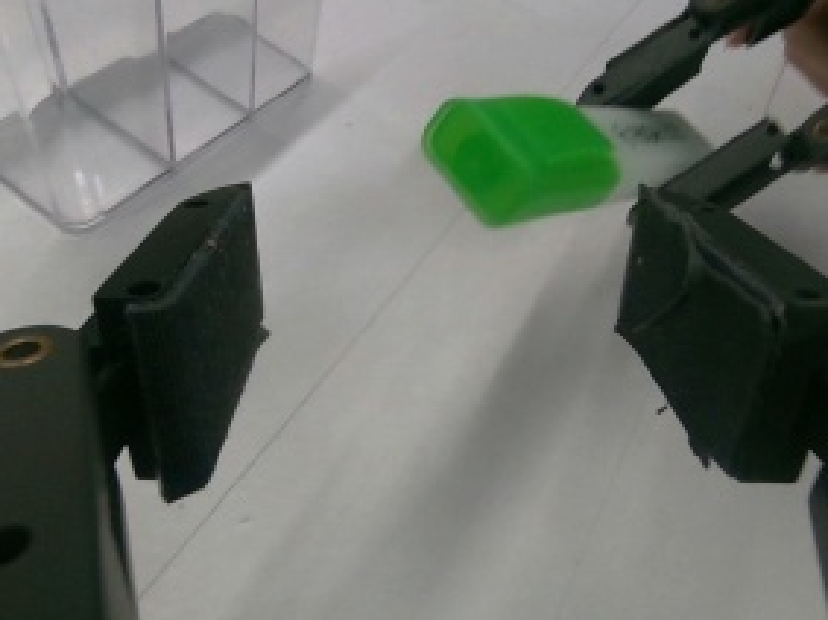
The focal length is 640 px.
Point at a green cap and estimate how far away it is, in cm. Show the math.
Location: (519, 153)
Endpoints: (518, 96), (525, 219)
Span in pixels = sqrt((525 - 518)**2 + (219 - 96)**2) = 123 px
Real span ~ 2.4 cm
Distance = focal length * real span / span in pixels = 640 * 2.4 / 123 = 12.5 cm
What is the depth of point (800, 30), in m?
0.199
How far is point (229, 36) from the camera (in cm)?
21.3
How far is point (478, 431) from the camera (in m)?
0.198
